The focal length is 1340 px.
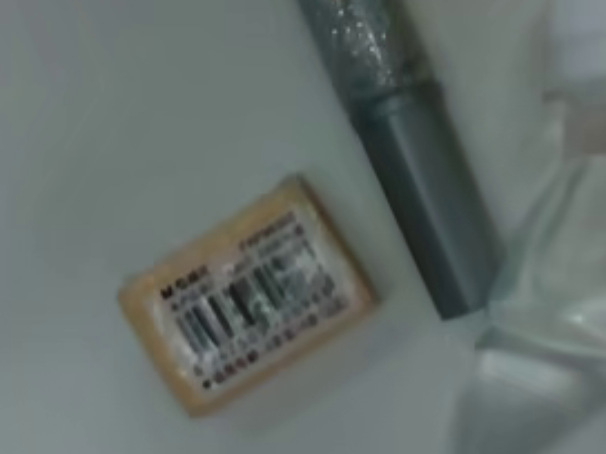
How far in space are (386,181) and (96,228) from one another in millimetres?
45

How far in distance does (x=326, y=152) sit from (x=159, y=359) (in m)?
0.04

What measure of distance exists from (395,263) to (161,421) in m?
0.04

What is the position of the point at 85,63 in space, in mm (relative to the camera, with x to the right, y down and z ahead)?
(-33, -25, 203)

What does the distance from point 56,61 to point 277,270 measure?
4.7 centimetres

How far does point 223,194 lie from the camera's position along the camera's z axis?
7.91 inches

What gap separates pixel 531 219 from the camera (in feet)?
0.62

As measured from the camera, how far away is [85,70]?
203mm

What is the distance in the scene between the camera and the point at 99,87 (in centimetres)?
20.3

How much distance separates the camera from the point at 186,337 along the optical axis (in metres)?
0.19

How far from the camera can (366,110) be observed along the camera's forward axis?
0.629 ft

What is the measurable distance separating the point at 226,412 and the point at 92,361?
22 millimetres

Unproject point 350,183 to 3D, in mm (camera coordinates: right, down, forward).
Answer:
(7, -6, 199)

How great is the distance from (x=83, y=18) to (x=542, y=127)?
0.231 feet

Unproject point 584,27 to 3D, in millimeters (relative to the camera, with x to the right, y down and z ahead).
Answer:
(36, -26, 172)

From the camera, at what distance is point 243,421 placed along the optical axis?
0.20m

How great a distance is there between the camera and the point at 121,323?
203mm

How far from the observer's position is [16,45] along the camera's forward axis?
0.670ft
